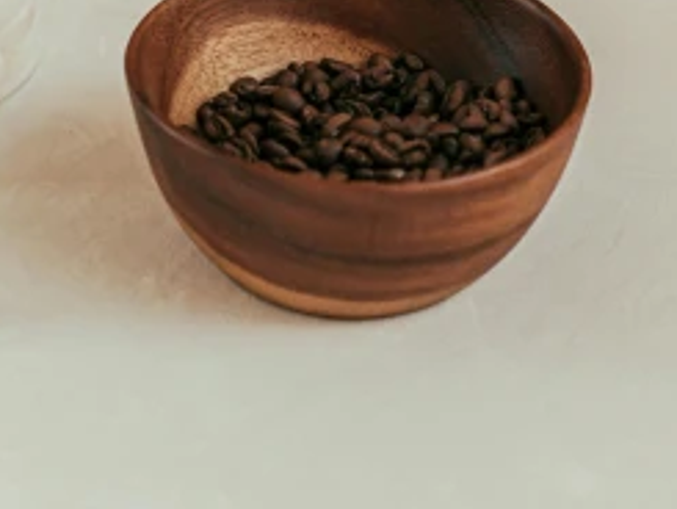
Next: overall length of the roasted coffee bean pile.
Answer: approximately 0.097 metres
